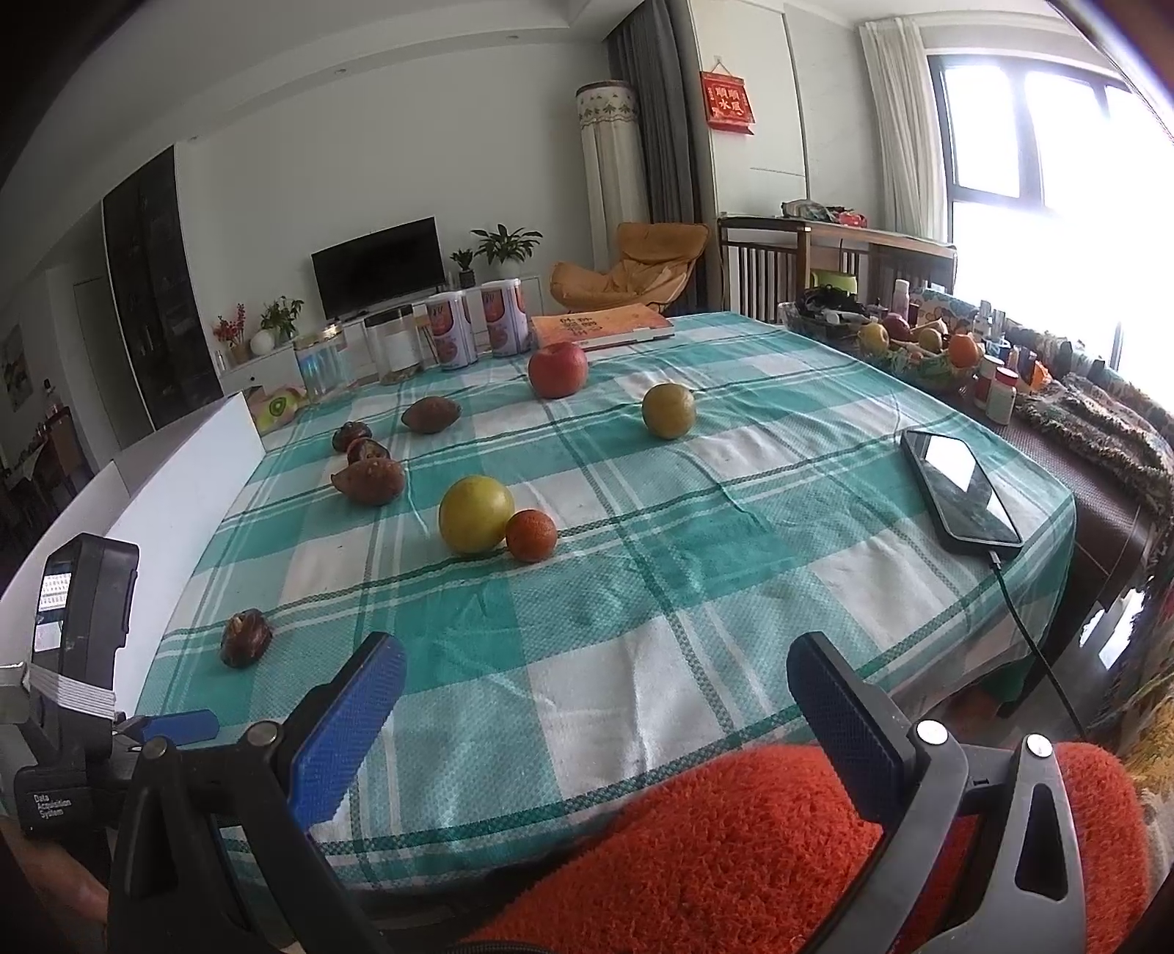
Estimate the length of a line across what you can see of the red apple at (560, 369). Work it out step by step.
Physical size ≈ 6.7 cm
Edge pixels: (529, 380), (586, 361)
Size in pixels = √((586 - 529)² + (380 - 361)²) = 60 px
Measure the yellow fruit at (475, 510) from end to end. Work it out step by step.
Physical size ≈ 5.2 cm
Edge pixels: (458, 552), (489, 477)
Size in pixels = √((489 - 458)² + (552 - 477)²) = 81 px
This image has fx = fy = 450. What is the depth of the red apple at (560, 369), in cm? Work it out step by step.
Depth = focal length · physical size / size in pixels = 450 · 6.7 / 60 = 50.2 cm
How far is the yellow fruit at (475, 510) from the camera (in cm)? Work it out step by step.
Depth = focal length · physical size / size in pixels = 450 · 5.2 / 81 = 28.9 cm
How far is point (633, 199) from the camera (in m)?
2.376
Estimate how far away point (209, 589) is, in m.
0.283
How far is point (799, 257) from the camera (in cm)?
164.6
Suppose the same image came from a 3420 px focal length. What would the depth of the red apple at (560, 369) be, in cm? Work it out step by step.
Depth = focal length · physical size / size in pixels = 3420 · 6.7 / 60 = 381.9 cm
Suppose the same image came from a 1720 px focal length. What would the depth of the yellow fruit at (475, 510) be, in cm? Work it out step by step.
Depth = focal length · physical size / size in pixels = 1720 · 5.2 / 81 = 110.4 cm
